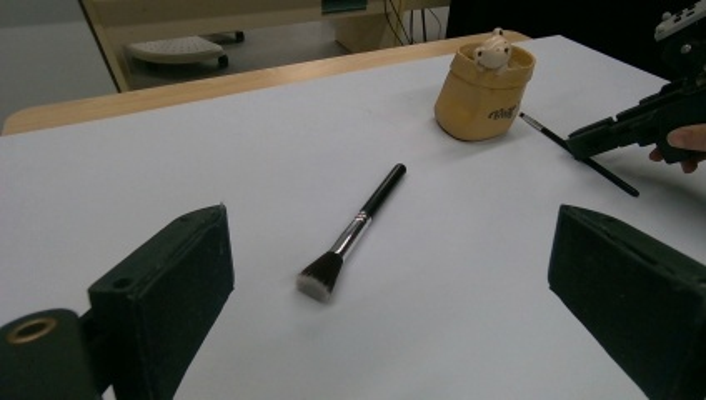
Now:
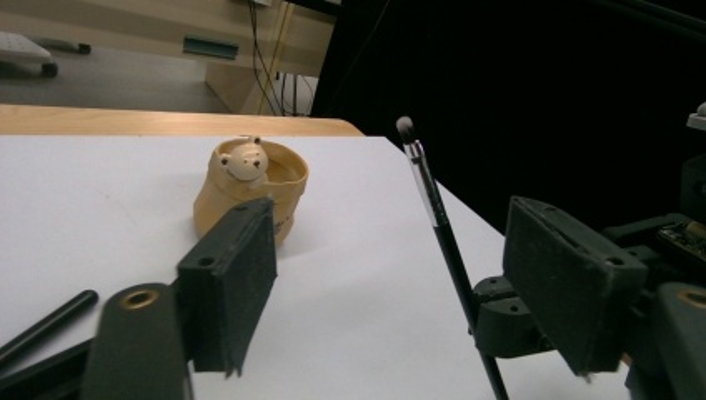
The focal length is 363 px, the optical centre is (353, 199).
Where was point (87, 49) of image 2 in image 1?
[241, 36]
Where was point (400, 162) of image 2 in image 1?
[585, 54]
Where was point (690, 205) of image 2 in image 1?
moved
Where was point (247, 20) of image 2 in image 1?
out of view
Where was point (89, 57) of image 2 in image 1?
[244, 43]
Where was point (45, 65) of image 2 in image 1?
[220, 58]
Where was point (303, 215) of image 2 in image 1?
hidden
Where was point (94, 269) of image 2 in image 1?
[389, 155]
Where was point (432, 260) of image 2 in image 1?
hidden
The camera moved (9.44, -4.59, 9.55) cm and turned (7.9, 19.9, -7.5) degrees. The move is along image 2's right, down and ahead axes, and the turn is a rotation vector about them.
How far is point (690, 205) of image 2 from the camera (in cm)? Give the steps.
Same point in image 1: it moved, so can't triangulate
Depth by eye ≈ 16.4 cm
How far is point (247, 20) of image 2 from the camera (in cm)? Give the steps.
Same point in image 1: out of view, so can't triangulate
Depth by eye ≈ 142.1 cm
